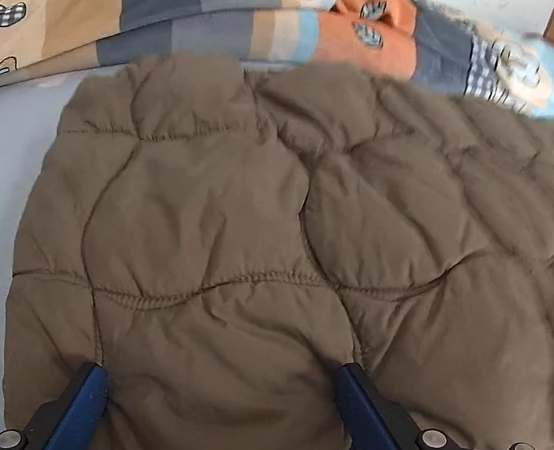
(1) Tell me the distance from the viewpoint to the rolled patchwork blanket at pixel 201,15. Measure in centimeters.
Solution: 41.8 cm
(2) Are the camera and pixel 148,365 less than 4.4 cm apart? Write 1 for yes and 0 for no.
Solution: 0
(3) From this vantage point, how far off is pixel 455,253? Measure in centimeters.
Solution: 13.3 cm
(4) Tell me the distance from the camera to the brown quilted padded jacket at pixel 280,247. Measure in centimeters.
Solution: 12.9 cm
